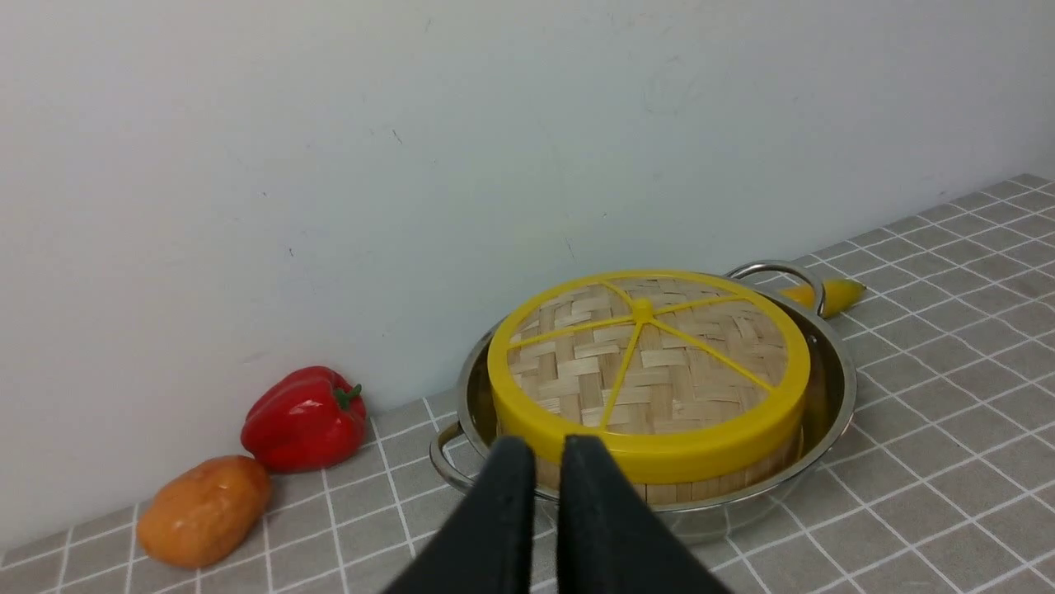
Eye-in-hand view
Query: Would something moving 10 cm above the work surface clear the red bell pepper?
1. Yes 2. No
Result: 1
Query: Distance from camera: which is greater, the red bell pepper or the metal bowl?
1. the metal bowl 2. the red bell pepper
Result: 2
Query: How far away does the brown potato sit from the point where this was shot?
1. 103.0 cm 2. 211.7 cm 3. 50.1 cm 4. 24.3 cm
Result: 3
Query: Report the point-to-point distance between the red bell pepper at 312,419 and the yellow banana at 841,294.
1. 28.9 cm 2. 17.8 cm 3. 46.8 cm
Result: 3
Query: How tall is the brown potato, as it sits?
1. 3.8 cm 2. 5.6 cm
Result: 2
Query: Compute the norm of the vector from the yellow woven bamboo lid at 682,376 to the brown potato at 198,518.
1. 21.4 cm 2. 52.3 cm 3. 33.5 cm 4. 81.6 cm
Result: 3
